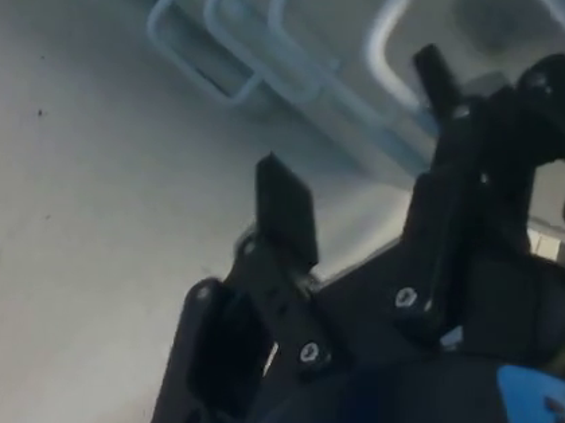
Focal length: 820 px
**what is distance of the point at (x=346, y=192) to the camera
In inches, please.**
21.6 in.

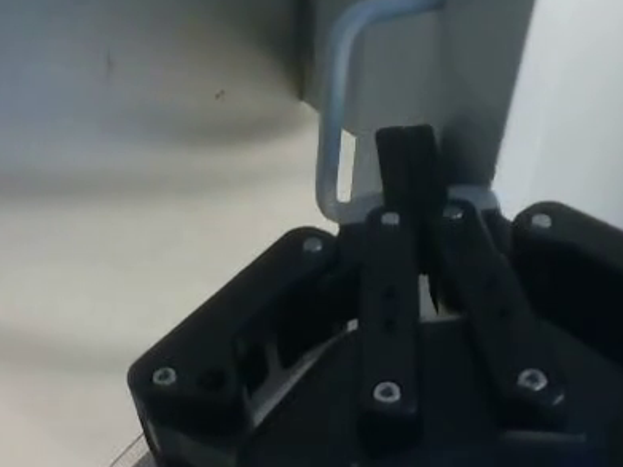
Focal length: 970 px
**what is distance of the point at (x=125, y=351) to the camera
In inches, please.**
23.6 in.

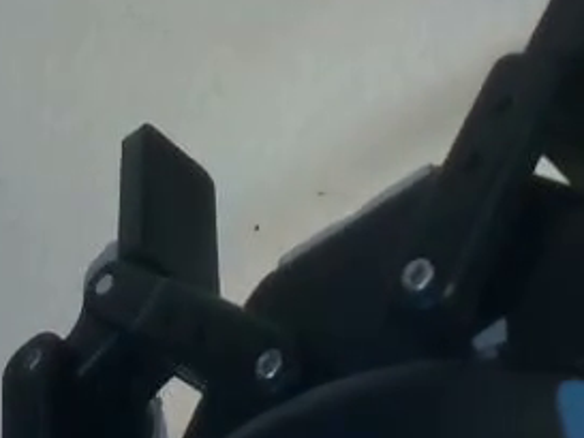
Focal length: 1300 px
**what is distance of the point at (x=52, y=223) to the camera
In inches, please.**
23.6 in.

